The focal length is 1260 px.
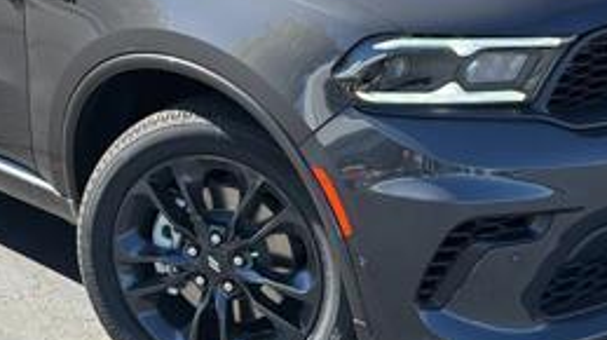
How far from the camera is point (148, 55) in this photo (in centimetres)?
313

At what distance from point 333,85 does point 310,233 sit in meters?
0.40

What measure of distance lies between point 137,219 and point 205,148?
0.36 m

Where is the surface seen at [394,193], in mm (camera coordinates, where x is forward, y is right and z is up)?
(2794, 198, -50)

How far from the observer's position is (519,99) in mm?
2822

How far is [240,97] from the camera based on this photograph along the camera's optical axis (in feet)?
9.75

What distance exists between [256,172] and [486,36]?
2.14 feet

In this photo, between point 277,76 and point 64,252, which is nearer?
point 277,76

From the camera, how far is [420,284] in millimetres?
2868

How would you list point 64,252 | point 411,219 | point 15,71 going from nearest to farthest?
point 411,219 < point 15,71 < point 64,252

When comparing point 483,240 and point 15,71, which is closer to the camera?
point 483,240

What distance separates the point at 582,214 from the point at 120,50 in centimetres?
120

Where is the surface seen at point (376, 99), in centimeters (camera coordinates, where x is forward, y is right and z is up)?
(281, 16, 16)

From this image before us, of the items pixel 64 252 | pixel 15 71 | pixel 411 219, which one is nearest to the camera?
pixel 411 219

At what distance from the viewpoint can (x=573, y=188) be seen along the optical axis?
2827mm

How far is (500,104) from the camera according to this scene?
282 cm

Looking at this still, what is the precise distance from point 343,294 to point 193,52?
2.22ft

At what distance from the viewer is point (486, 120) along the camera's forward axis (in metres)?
2.81

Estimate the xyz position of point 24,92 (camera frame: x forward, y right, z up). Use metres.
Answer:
(3.55, -0.80, 0.22)

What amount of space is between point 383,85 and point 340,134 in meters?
0.14

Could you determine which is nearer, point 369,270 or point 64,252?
point 369,270

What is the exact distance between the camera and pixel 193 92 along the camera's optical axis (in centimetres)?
326

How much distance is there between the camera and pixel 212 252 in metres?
3.26
